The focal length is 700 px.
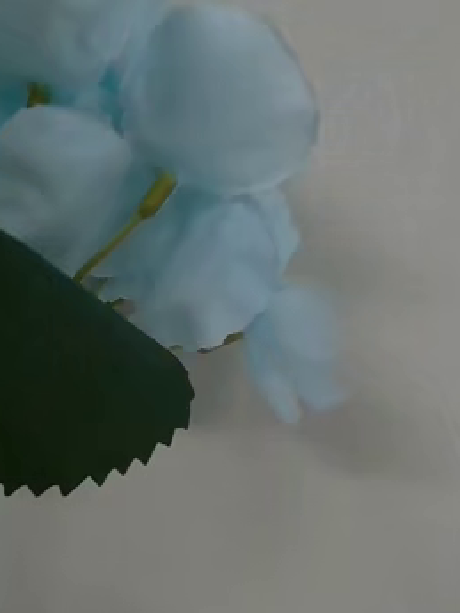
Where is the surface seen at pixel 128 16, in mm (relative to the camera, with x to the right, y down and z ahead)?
(-16, -45, 112)

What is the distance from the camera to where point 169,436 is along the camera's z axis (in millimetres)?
108

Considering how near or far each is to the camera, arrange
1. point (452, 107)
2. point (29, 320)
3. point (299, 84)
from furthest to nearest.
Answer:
point (452, 107)
point (299, 84)
point (29, 320)

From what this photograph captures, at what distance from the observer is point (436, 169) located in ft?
0.558

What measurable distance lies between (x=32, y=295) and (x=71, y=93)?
54 millimetres

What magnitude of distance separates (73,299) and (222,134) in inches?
1.78

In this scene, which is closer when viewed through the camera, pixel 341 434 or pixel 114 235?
pixel 114 235

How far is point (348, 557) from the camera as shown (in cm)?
17.8

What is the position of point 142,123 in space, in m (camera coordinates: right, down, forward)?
(-0.015, -0.031, 0.121)

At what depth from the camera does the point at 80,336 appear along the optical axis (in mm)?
86

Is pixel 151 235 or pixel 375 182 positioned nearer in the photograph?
pixel 151 235

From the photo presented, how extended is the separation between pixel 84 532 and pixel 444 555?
0.094m

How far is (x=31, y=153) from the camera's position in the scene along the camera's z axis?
4.57 inches

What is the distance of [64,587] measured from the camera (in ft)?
0.612

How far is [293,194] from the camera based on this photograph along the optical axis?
17.3 cm

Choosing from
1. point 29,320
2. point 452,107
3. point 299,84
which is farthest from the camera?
point 452,107

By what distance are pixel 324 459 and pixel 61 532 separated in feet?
0.245

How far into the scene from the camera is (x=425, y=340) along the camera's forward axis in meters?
0.173

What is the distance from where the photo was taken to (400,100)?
0.170 metres

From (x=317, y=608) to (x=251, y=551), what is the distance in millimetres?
23

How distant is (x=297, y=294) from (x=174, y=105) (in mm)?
40

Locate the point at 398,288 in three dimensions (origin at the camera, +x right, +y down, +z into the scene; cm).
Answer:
(4.0, -0.4, 17.2)
